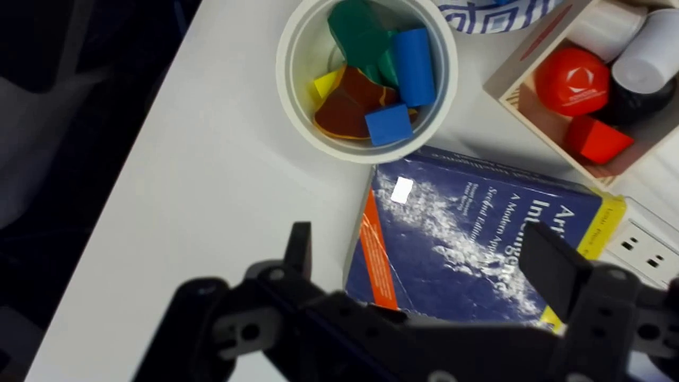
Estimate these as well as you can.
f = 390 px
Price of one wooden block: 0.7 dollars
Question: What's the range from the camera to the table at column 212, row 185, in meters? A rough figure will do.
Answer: about 0.45 m

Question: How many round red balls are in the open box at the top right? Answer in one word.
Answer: One

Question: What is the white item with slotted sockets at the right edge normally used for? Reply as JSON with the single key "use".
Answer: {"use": "supplying electrical power to plugged-in devices"}

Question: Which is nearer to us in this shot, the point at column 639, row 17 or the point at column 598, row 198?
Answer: the point at column 639, row 17

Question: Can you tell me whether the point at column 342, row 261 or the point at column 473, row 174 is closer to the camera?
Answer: the point at column 473, row 174

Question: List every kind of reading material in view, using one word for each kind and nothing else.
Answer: Book

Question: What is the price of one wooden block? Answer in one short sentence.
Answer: One wooden block costs 0.7 dollars.

